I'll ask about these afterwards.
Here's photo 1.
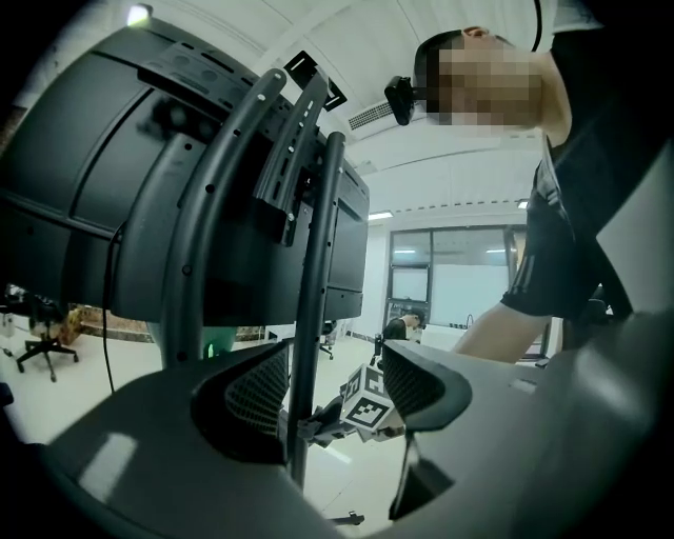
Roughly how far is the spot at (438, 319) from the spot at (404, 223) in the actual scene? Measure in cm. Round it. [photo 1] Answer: About 229 cm, straight-line.
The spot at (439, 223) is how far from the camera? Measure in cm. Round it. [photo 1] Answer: About 312 cm.
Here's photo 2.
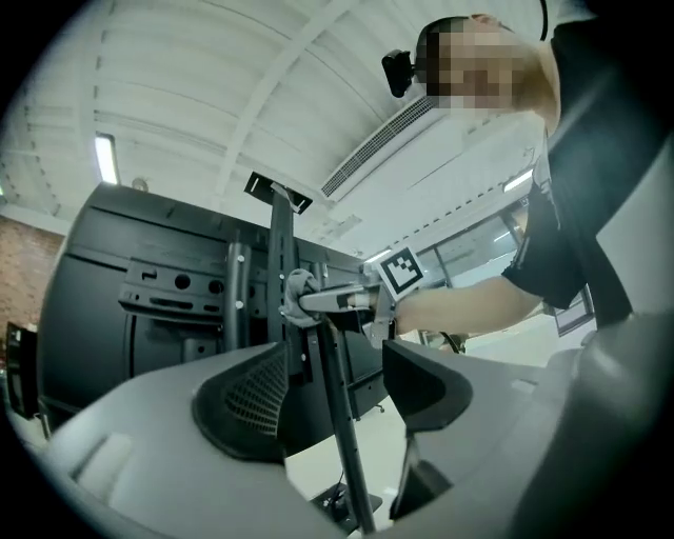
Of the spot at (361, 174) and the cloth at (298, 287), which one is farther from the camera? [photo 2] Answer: The spot at (361, 174) is farther.
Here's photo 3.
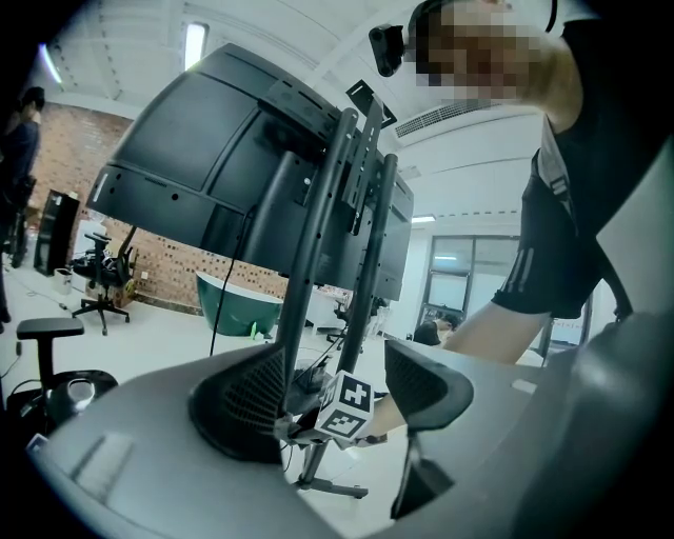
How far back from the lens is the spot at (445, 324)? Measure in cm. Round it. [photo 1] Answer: That's 286 cm.
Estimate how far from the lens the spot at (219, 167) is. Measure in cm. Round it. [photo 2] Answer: Maybe 128 cm.
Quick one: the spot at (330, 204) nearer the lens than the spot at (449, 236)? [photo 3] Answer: Yes.
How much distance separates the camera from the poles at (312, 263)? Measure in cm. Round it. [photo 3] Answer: The poles at (312, 263) sits about 30 cm away.
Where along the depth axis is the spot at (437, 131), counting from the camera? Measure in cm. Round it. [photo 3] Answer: It's about 113 cm away.
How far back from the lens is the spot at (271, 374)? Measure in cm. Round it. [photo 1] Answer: It's 7 cm away.
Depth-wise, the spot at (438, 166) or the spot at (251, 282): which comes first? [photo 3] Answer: The spot at (438, 166) is closer to the camera.
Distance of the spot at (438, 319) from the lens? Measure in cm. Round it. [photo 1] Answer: I'd say 295 cm.
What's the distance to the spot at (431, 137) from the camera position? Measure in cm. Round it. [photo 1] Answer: Looks like 118 cm.
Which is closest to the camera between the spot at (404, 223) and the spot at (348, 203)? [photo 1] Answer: The spot at (348, 203) is the nearer one.
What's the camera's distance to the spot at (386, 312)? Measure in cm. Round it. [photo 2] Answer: It's roughly 21 cm from the lens.
